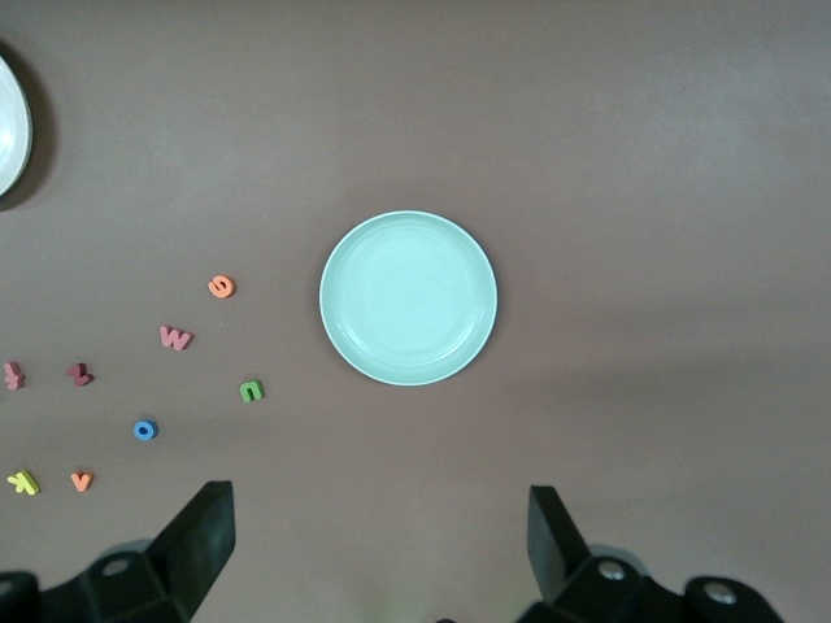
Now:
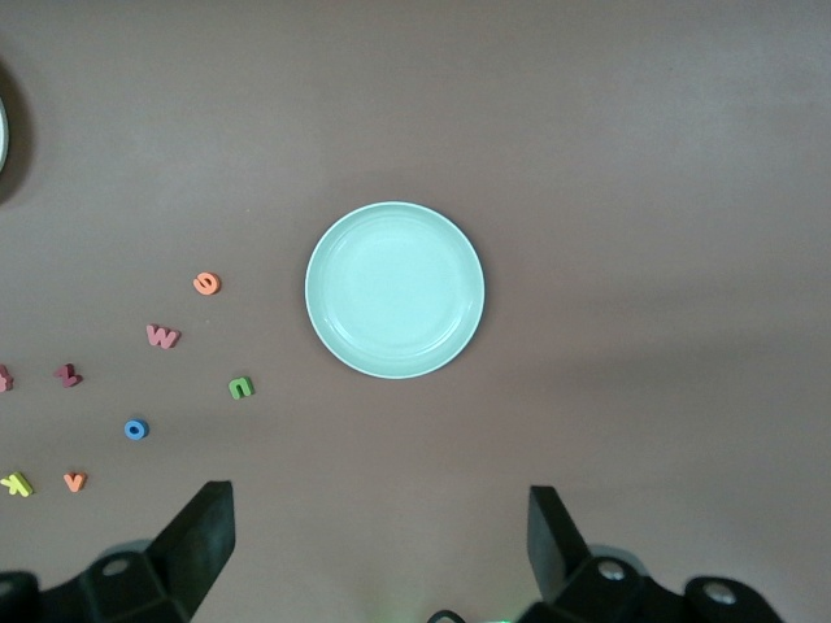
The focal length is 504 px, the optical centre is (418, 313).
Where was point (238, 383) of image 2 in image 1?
[249, 386]
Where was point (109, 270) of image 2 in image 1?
[125, 271]
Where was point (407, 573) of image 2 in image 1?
[411, 581]
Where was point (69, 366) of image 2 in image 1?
[81, 365]
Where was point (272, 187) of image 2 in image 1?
[289, 193]
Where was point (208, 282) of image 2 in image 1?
[223, 285]
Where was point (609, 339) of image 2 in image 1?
[619, 351]
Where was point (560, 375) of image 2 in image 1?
[569, 386]
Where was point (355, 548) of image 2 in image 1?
[359, 555]
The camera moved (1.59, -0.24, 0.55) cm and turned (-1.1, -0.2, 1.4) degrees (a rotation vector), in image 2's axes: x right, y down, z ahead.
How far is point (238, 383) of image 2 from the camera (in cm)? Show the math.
Same point in image 1: (249, 386)
Lens distortion: small
Corrected for the turn = (249, 386) rotated by (1.1, 0.2, -1.4) degrees = (253, 380)
Disparity in x = 253 − 238 = 15 px
Pixels from centre = 253 − 418 = -165 px
Depth = (focal length × move right − pixels from centre × move ahead) / disparity = (504 × 1.59 − (-165) × 0.55) / 15 = (801.36 − (-90.75)) / 15 = 892.11 / 15 = 59.5 cm
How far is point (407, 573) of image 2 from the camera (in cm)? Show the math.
Same point in image 1: (411, 581)
Lens distortion: small
Corrected for the turn = (411, 581) rotated by (1.1, 0.2, -1.4) degrees = (419, 569)
Disparity in x = 419 − 407 = 12 px
Pixels from centre = 419 − 418 = 1 px
Depth = (focal length × move right − pixels from centre × move ahead) / disparity = (504 × 1.59 − 1 × 0.55) / 12 = (801.36 − 0.55) / 12 = 800.81 / 12 = 66.7 cm
